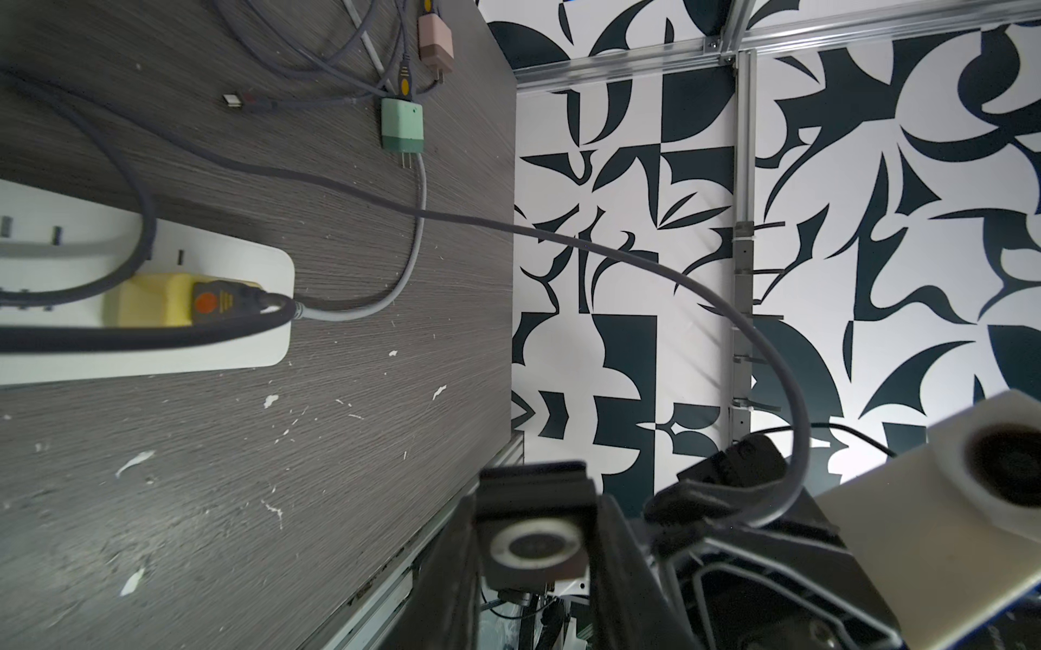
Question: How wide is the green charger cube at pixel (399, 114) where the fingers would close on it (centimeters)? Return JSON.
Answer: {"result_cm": 4.1}

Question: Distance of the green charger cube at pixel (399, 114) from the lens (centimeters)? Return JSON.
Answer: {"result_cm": 36.2}

